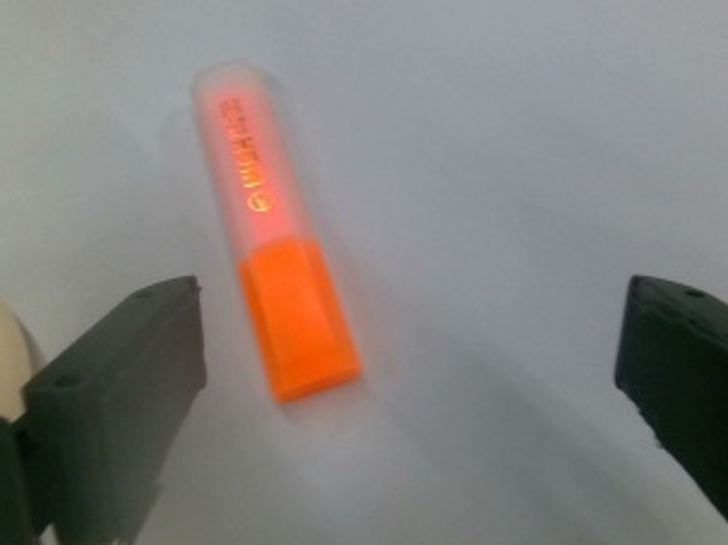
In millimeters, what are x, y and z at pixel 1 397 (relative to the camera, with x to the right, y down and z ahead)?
(-88, 30, 126)

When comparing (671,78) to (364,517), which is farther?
(671,78)

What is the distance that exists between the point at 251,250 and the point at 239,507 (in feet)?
0.224

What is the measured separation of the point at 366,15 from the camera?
204mm

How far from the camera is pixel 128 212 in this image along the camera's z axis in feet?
0.563

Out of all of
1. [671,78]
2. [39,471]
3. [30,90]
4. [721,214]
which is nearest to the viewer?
[39,471]

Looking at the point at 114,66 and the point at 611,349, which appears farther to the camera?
the point at 114,66

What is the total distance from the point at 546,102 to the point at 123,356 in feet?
0.525

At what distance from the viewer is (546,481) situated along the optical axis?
128 millimetres

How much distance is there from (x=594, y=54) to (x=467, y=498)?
0.157 metres

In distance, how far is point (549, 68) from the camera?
185 millimetres

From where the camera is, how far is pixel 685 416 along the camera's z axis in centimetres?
7.9

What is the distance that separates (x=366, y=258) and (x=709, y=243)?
101mm

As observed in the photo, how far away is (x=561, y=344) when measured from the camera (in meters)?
0.142

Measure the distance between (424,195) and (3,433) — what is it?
5.08 inches

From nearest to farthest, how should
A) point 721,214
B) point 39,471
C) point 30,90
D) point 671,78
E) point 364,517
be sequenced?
point 39,471 → point 364,517 → point 721,214 → point 671,78 → point 30,90

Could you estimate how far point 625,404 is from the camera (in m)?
0.134

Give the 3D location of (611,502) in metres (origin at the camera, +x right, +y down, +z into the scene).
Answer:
(0.059, 0.055, 0.125)

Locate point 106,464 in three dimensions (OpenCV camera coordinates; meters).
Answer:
(-0.032, 0.024, 0.066)

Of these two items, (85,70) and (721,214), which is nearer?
(721,214)

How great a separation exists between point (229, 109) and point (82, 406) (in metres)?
0.128

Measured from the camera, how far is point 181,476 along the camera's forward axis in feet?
0.442

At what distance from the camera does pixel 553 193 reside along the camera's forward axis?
16.3 cm
